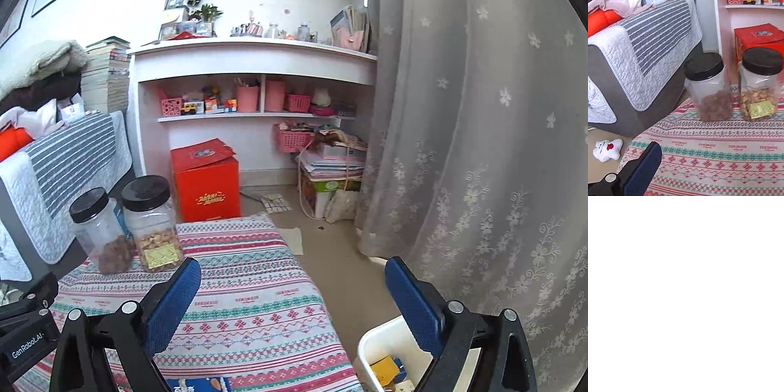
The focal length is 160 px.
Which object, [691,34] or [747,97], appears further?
[691,34]

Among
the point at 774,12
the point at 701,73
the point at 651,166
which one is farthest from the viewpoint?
the point at 774,12

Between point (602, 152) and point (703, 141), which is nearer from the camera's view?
point (703, 141)

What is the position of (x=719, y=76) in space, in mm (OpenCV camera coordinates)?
(71, -47, 346)

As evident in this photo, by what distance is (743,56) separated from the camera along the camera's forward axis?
1.069 ft

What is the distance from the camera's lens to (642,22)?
0.55 metres

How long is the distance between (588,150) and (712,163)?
2.672ft

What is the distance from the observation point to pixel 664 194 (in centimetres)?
30.3

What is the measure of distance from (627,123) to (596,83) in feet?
0.69

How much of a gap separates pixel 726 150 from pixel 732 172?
0.06 meters

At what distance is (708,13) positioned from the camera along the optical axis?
1041 millimetres

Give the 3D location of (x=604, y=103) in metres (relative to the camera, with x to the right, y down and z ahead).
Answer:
(-0.341, 0.021, 0.619)

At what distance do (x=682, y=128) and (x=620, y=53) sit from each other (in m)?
0.30

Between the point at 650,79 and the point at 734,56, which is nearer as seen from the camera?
the point at 650,79

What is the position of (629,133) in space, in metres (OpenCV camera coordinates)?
(-0.274, 0.160, 0.729)

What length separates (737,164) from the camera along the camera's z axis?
31.7 cm

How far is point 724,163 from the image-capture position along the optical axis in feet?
1.08

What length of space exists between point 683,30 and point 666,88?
328 millimetres

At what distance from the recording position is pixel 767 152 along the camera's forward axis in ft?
1.04

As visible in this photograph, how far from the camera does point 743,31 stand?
0.90 metres

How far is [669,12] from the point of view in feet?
2.29

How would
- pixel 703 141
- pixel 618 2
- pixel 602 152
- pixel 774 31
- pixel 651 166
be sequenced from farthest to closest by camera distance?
pixel 774 31 > pixel 602 152 > pixel 618 2 > pixel 703 141 > pixel 651 166

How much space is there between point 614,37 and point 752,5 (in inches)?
30.89
